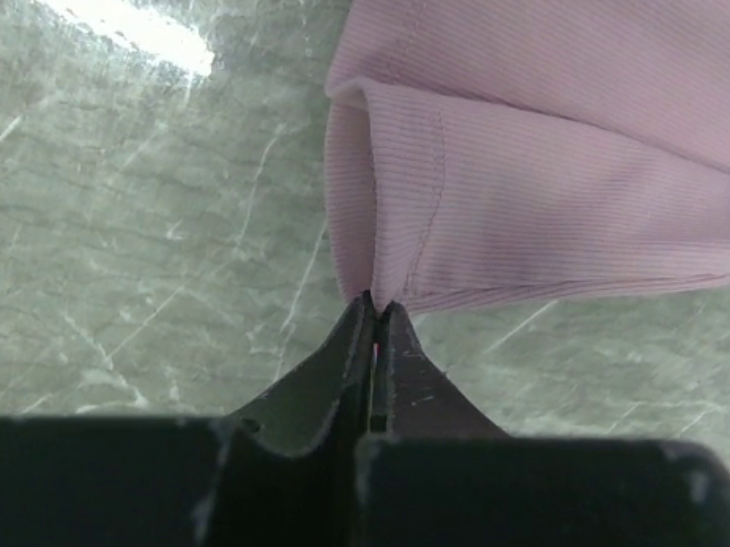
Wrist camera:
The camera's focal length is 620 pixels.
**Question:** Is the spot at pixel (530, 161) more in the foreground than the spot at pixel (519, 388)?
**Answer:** Yes.

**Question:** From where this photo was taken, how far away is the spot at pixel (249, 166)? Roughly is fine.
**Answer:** Approximately 175 millimetres.

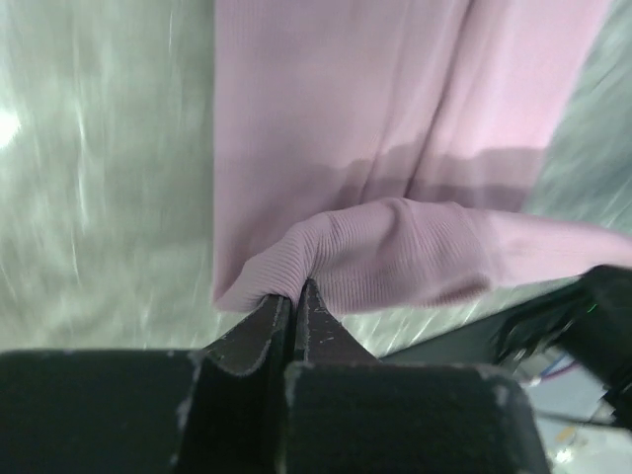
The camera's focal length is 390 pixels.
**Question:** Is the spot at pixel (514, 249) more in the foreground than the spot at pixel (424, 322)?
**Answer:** Yes.

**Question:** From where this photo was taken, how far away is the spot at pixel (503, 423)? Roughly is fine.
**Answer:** Approximately 30 millimetres.

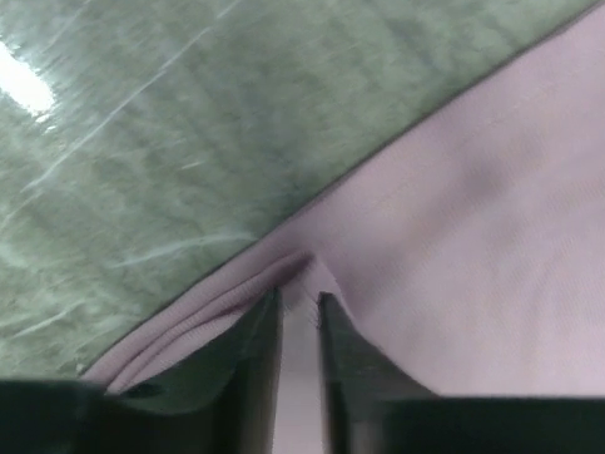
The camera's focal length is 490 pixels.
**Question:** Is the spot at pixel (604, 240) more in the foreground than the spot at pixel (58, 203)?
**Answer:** No.

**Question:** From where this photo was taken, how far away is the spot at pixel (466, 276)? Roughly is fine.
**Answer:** Approximately 195 millimetres.

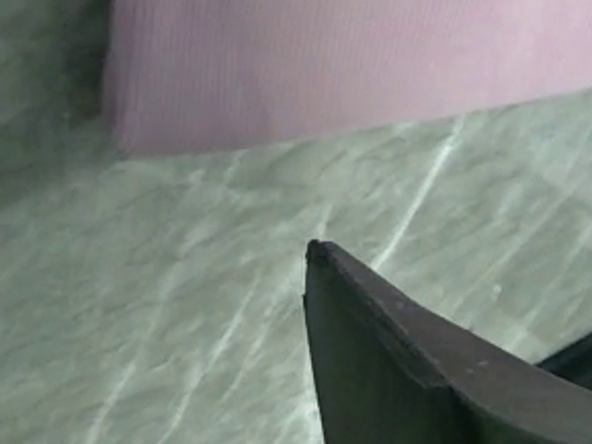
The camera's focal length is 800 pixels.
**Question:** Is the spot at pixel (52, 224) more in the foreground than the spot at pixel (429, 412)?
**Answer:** No.

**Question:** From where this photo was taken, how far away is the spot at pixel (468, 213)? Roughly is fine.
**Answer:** Approximately 274 millimetres.

